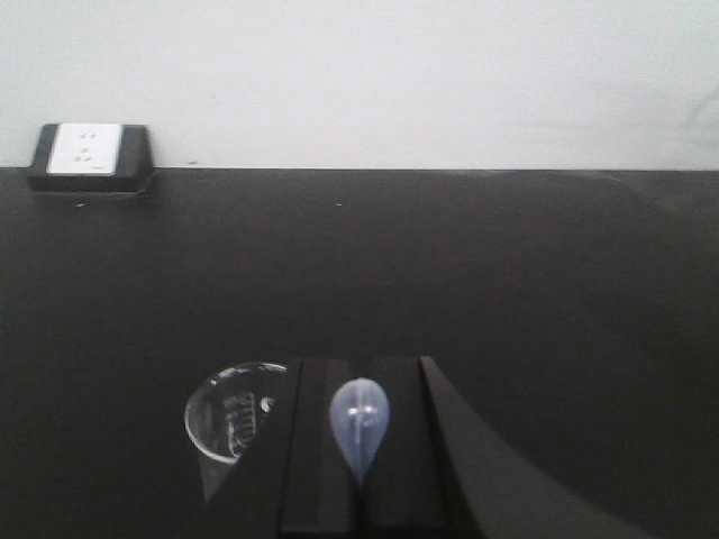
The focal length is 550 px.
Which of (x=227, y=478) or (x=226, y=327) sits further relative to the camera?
(x=226, y=327)

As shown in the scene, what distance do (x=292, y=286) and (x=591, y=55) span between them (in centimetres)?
55.5

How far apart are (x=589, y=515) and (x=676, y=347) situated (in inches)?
20.65

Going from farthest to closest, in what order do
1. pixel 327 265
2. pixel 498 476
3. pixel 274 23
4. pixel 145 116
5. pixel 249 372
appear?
pixel 145 116
pixel 274 23
pixel 327 265
pixel 249 372
pixel 498 476

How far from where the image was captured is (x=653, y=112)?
0.850 meters

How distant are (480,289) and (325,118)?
1.234 feet

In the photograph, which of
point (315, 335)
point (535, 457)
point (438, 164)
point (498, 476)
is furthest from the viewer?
point (438, 164)

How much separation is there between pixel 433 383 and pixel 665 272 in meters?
0.623

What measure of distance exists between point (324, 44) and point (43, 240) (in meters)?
0.435

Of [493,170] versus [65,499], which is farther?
[493,170]

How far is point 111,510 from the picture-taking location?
359mm

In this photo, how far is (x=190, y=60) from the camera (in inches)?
30.19

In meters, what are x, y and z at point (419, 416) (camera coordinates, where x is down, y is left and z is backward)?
(0.029, -0.010, -0.098)

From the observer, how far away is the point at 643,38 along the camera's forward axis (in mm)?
791

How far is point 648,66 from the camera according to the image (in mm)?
813

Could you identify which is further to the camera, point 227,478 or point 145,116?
point 145,116

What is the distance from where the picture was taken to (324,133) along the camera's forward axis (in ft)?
2.730

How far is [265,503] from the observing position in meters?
0.074

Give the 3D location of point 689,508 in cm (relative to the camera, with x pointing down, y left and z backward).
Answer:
(17.0, -21.8, -37.1)

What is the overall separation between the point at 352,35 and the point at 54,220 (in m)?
0.454

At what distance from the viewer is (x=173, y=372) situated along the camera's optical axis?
1.532 feet

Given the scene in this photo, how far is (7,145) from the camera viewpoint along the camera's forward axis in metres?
0.809

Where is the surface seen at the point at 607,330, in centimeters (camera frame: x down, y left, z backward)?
(7.5, -23.5, -53.4)
